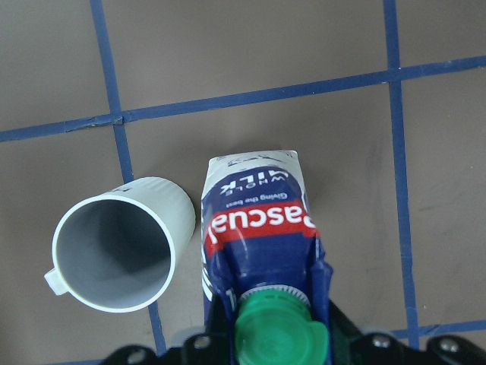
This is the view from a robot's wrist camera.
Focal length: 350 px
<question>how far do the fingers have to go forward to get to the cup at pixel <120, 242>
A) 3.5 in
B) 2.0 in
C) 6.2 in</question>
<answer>C) 6.2 in</answer>
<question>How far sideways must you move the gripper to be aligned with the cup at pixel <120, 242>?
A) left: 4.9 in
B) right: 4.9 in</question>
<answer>A) left: 4.9 in</answer>
